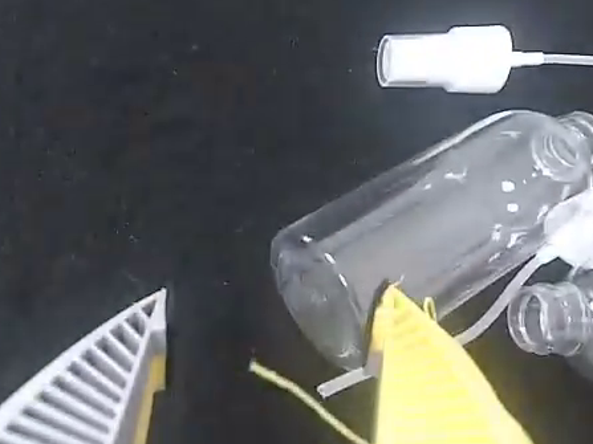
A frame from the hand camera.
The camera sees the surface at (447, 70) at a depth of 21 centimeters.
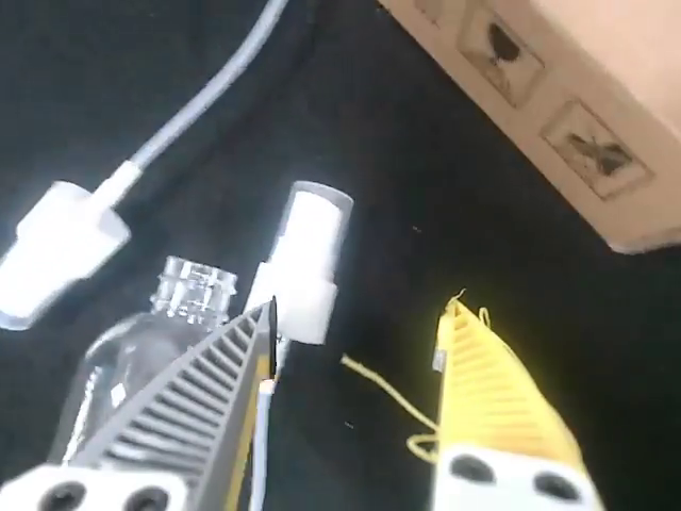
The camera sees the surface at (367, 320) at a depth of 15 centimeters.
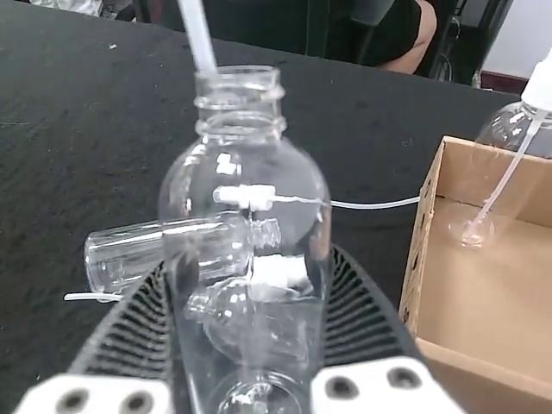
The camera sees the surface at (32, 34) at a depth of 51 centimeters.
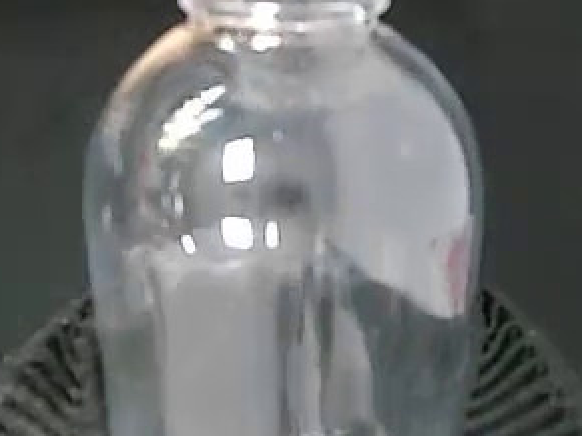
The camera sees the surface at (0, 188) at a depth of 24 centimeters.
